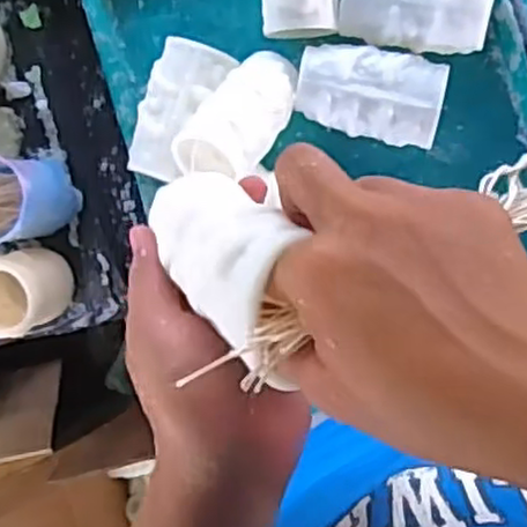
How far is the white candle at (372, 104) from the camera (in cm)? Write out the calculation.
Opposite edges: (298, 76), (443, 108)
Physical span ~ 12.2 cm
Apparent span = sqrt((443 - 298)**2 + (108 - 76)**2) = 148 px
Focal length ~ 790 px
Depth = focal length * physical span / apparent span = 790 * 12.2 / 148 = 65.1 cm
